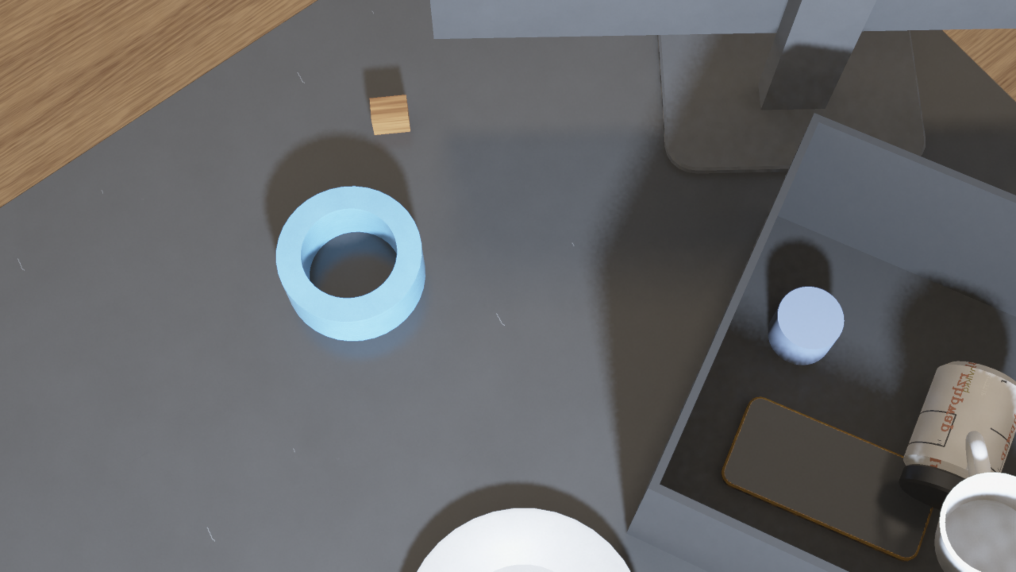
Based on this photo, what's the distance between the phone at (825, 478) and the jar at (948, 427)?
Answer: 10.3 cm
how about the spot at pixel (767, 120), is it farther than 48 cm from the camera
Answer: Yep
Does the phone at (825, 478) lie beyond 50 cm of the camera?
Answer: Yep
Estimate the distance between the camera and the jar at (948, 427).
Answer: 97.2 cm
